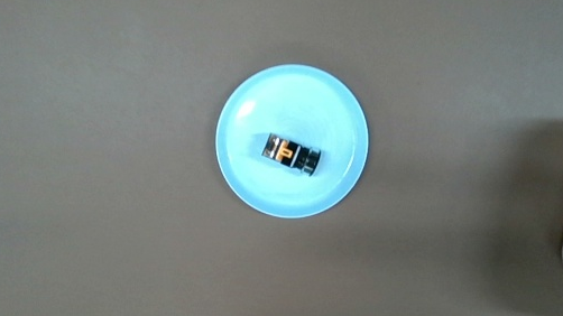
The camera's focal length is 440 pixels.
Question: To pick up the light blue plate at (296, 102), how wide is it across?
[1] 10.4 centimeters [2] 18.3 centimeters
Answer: 2

